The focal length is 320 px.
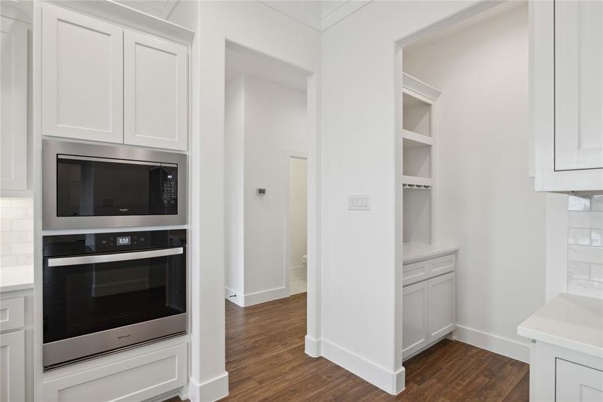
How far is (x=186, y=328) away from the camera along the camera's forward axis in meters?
2.10

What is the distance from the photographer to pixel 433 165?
3.17 m

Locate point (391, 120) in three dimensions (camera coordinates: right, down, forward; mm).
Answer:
(638, -565, 2229)

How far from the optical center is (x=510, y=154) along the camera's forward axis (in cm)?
276

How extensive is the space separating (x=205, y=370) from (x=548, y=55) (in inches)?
97.8

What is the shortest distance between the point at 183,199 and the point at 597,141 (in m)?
2.12

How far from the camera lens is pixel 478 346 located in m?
2.89

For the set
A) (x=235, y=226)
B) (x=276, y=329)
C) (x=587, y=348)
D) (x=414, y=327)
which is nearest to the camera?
(x=587, y=348)

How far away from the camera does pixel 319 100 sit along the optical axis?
110 inches

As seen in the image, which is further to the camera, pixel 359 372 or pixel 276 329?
pixel 276 329

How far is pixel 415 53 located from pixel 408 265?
93.8 inches

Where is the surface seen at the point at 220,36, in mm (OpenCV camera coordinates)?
(-553, -1122, 2154)

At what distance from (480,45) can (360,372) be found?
307 cm

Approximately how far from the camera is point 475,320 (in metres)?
2.94

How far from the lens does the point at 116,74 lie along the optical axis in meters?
1.86

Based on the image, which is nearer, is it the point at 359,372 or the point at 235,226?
the point at 359,372

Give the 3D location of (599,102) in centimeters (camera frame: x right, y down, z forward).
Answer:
(112, -37, 119)

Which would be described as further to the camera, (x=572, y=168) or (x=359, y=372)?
(x=359, y=372)

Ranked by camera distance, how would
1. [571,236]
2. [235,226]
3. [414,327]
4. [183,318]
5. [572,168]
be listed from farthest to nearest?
[235,226] → [414,327] → [183,318] → [571,236] → [572,168]

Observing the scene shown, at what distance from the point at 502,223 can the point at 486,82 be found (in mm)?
1301

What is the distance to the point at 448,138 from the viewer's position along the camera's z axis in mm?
3156

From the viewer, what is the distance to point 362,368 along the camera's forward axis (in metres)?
2.39

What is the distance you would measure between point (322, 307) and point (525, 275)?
1.75 m
